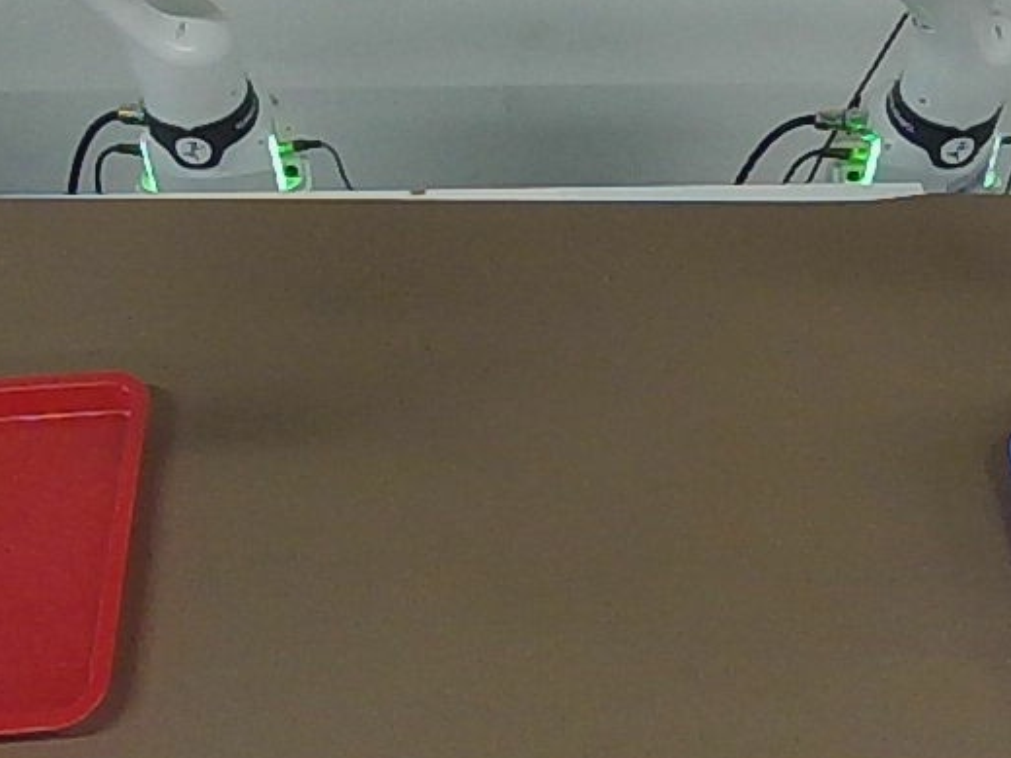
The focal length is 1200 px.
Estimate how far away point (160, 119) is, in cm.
126.1
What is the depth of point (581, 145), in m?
2.00
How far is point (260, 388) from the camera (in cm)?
109.9
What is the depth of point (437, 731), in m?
0.91
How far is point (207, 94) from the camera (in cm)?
123.4
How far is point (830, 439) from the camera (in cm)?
107.5
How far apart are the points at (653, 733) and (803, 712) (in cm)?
11.8
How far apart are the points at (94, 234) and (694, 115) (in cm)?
105.4
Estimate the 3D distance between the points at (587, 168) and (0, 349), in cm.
113.8
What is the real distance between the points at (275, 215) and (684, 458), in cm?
50.3
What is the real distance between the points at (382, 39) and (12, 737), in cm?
124.2
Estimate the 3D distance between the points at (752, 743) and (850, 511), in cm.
23.0
